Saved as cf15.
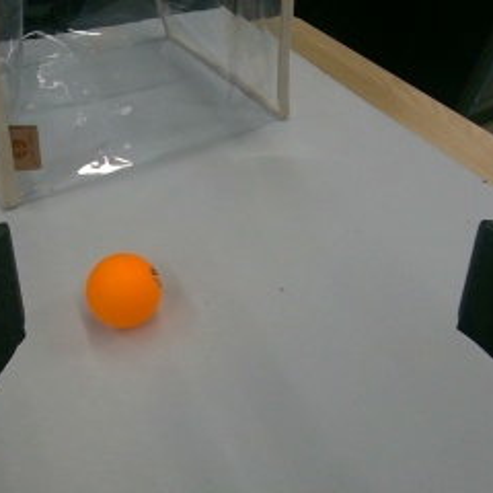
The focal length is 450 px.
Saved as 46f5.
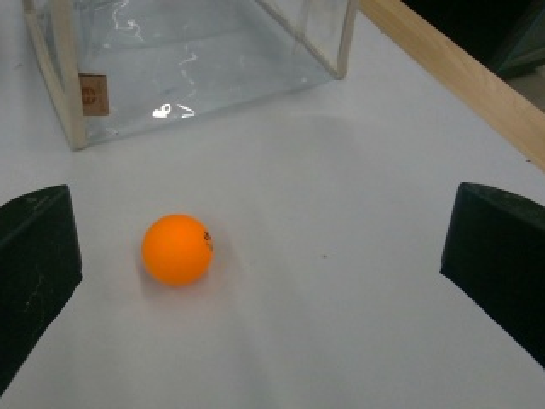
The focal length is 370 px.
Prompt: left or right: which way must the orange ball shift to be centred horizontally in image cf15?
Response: right

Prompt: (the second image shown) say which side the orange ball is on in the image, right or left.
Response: left

